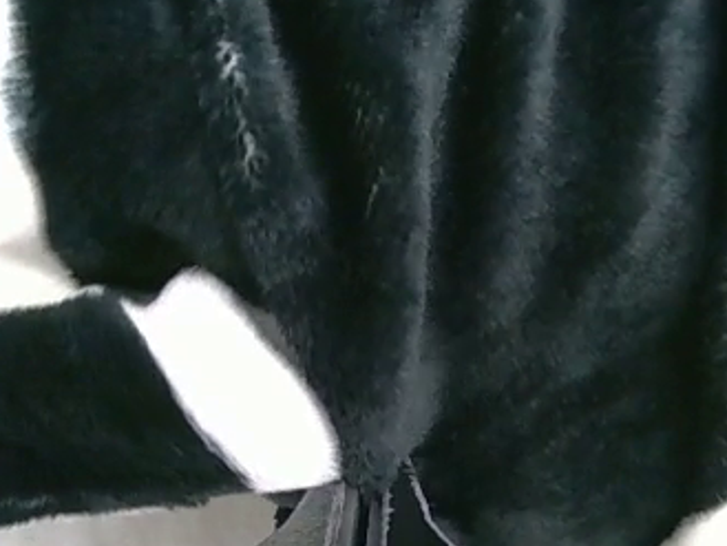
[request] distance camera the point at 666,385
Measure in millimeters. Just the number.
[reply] 173
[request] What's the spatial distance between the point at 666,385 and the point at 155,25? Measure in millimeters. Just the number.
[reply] 118
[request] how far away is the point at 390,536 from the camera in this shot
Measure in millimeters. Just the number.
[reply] 99
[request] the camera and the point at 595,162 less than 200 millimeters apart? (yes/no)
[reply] Yes.
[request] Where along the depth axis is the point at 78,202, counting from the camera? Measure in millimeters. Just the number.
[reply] 155
